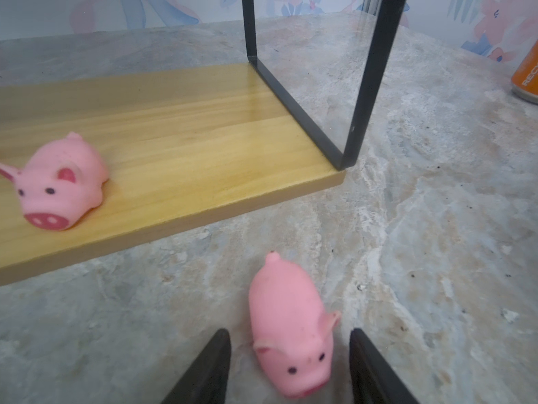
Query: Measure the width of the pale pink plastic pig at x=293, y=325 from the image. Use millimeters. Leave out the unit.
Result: 29
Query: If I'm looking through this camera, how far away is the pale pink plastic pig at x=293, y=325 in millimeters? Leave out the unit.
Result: 83
